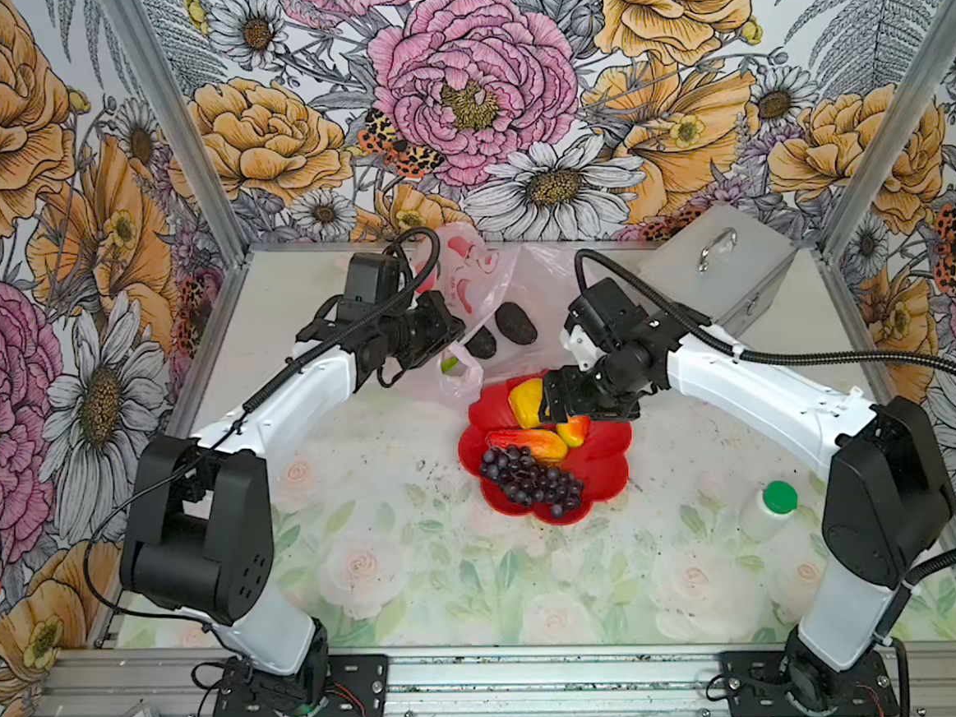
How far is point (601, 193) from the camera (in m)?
1.201
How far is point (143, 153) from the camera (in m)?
0.979
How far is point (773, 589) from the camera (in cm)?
82.4
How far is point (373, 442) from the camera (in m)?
0.973
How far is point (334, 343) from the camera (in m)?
0.612
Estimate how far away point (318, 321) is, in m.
0.671
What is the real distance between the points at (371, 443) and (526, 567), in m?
0.304
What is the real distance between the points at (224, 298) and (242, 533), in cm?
87.6
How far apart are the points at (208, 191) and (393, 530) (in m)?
0.710
